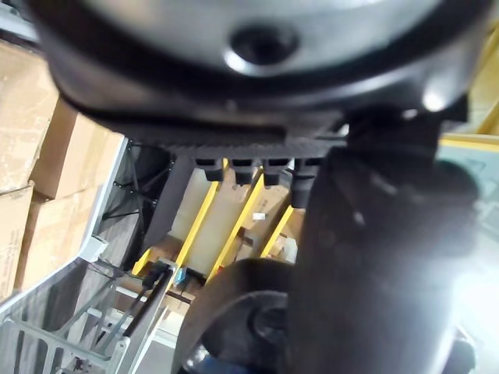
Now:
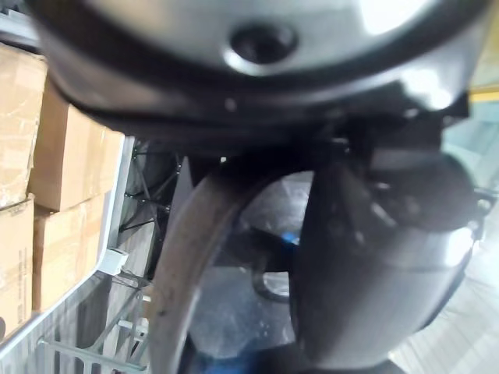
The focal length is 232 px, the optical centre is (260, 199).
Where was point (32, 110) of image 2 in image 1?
[47, 109]
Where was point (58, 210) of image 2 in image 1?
[53, 198]
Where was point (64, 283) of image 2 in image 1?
[46, 266]
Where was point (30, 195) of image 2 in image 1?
[31, 182]
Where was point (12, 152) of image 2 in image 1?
[22, 144]
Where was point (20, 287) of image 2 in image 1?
[7, 265]
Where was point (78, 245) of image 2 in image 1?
[65, 231]
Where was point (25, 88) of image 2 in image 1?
[44, 89]
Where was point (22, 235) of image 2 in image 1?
[17, 218]
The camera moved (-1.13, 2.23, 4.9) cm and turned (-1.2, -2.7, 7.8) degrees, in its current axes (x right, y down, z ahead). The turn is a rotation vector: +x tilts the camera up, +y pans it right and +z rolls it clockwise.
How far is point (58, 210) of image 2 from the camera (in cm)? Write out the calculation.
Match in image 1: (53, 198)
Lens distortion: small
Without the rotation = (53, 198) rotated by (1.2, 2.7, -7.8) degrees = (73, 220)
Shift in x = 73 - 58 = 15 px
Pixels from centre = 73 - 260 = -187 px
Depth = (focal length * move right - pixels from centre * move ahead) / shift = (232 * (-1.13) - (-187) * 4.9) / 15 = (-262.16 - (-916.3)) / 15 = 654.14 / 15 = 43.6 cm
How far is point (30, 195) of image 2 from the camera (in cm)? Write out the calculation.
Match in image 1: (31, 182)
Lens distortion: small
Without the rotation = (31, 182) rotated by (1.2, 2.7, -7.8) degrees = (51, 207)
Shift in x = 51 - 30 = 21 px
Pixels from centre = 51 - 260 = -209 px
Depth = (focal length * move right - pixels from centre * move ahead) / shift = (232 * (-1.13) - (-209) * 4.9) / 21 = (-262.16 - (-1024.1)) / 21 = 761.94 / 21 = 36.3 cm
